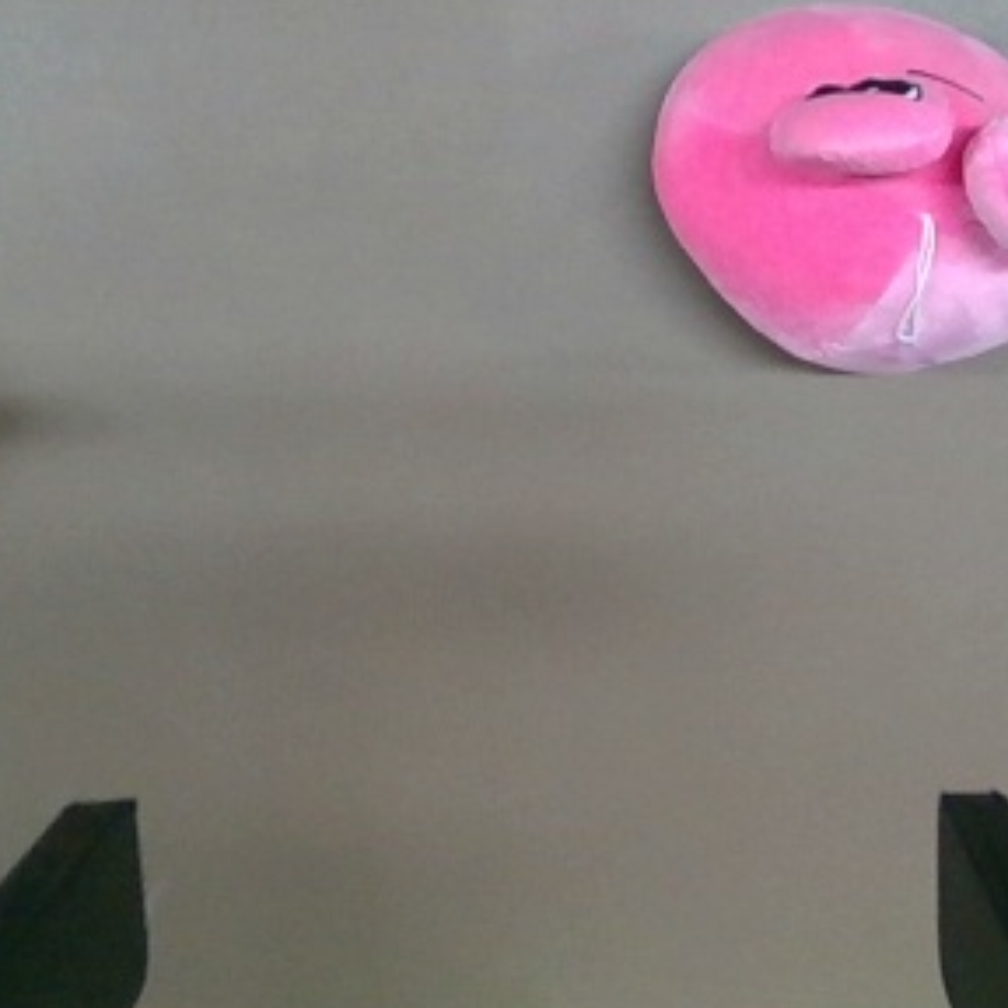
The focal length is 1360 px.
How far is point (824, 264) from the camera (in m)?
0.540
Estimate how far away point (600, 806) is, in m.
0.704
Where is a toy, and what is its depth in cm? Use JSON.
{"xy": [876, 187], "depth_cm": 51.0}
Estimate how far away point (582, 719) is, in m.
0.699
